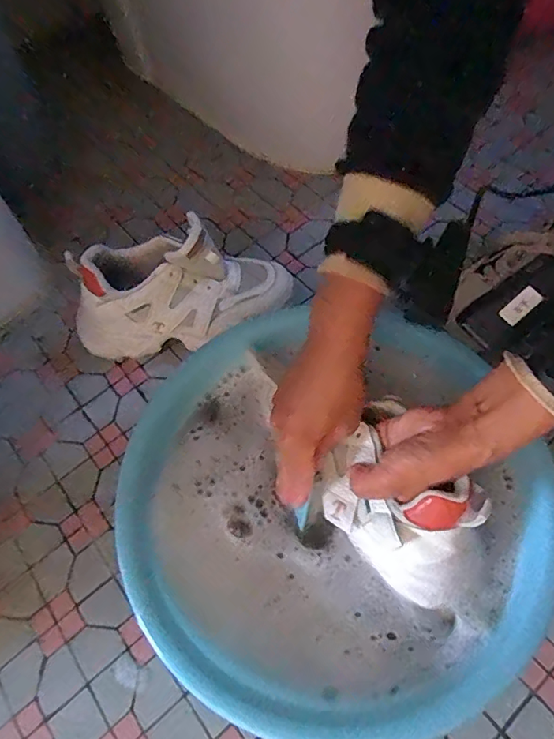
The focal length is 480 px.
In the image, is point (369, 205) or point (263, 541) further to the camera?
point (263, 541)

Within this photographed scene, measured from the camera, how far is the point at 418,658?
1.137 ft

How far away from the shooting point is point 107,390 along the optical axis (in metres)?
0.575

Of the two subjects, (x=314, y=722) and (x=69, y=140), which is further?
(x=69, y=140)

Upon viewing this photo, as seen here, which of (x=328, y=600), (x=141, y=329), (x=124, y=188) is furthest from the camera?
(x=124, y=188)

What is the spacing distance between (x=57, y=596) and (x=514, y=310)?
466 mm

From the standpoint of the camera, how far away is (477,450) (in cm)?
32.1

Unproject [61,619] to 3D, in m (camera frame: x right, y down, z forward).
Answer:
(-0.201, 0.233, 0.452)

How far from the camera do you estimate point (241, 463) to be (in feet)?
1.405

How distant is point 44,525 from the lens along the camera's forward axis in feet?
1.631

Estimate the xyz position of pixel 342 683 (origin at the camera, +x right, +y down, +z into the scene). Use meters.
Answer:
(0.047, 0.222, 0.342)

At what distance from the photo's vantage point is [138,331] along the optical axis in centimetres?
54.8

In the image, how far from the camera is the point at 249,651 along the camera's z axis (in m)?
0.355

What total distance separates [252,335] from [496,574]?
0.929ft

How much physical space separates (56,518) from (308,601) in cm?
28.3

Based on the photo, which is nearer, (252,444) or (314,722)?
(314,722)

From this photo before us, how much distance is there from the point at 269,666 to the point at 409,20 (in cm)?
43.9

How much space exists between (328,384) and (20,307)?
0.482 meters

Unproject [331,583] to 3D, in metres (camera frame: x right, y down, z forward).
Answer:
(0.043, 0.168, 0.381)

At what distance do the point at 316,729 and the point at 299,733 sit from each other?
0.012m

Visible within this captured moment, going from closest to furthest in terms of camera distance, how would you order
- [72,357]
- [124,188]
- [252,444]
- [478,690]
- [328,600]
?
[478,690] → [328,600] → [252,444] → [72,357] → [124,188]

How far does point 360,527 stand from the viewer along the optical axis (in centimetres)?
38.2

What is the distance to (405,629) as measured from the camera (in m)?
0.360
